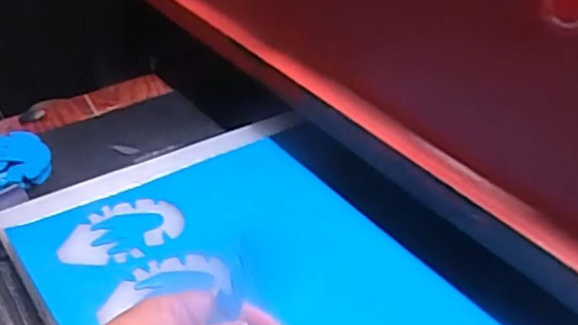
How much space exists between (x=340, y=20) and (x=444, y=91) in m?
0.211

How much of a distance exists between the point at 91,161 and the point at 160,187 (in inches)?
4.97

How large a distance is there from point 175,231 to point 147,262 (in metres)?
0.049

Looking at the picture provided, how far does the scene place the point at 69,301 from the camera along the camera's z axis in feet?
1.531

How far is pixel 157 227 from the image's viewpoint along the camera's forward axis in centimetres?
54.9

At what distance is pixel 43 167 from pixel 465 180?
1.400ft

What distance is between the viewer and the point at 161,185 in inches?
23.43

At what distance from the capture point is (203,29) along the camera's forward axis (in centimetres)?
74.5

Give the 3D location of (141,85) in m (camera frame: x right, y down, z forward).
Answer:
(-0.210, -0.110, 0.841)

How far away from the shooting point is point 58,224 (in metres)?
0.526

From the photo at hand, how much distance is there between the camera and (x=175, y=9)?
2.494ft

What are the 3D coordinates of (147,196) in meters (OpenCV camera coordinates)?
(-0.139, 0.033, 0.578)

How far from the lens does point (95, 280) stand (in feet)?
1.588

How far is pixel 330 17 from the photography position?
1.126 m

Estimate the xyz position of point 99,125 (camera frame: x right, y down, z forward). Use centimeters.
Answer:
(-24.1, -4.9, 74.1)

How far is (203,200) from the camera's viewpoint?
59.5cm
